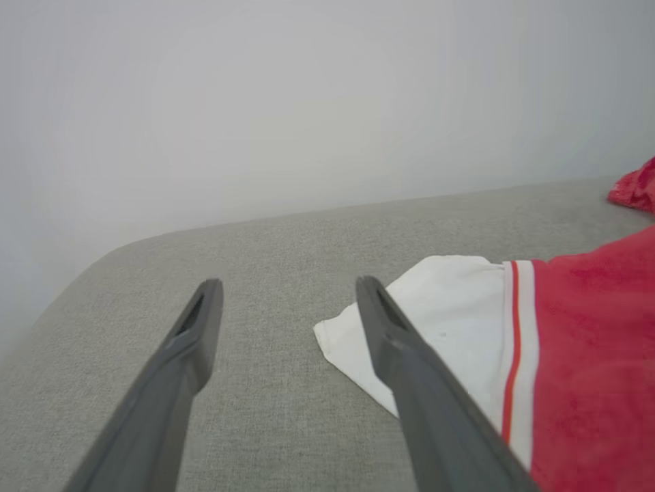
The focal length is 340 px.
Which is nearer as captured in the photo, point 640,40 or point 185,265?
point 185,265

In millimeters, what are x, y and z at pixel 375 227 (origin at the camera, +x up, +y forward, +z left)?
(19, 370, -51)

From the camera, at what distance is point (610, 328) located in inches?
8.30

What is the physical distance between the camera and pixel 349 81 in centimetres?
49.1

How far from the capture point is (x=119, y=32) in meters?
0.43

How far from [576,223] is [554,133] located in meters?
0.30

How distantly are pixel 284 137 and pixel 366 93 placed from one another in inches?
5.54

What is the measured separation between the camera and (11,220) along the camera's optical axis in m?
0.60

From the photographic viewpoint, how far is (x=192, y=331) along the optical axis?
7.8cm

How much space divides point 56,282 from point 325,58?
2.430 ft

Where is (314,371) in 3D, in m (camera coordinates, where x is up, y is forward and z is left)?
(-0.082, 0.225, 0.009)

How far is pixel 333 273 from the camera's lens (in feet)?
1.01

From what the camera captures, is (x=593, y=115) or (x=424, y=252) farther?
(x=593, y=115)

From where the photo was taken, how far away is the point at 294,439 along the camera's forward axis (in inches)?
7.53

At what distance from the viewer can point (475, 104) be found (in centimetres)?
51.9

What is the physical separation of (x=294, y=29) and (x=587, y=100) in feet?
1.45

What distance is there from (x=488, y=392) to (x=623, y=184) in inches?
11.19

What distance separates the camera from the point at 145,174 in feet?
1.83

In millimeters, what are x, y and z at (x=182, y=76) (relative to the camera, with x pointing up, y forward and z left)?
(250, 471, 213)

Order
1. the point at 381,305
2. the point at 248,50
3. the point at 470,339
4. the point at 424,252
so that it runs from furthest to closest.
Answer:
the point at 248,50
the point at 424,252
the point at 470,339
the point at 381,305

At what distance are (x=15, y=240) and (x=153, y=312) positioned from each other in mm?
592

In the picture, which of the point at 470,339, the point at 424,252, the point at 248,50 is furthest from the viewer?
the point at 248,50

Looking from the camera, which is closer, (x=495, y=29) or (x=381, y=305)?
(x=381, y=305)
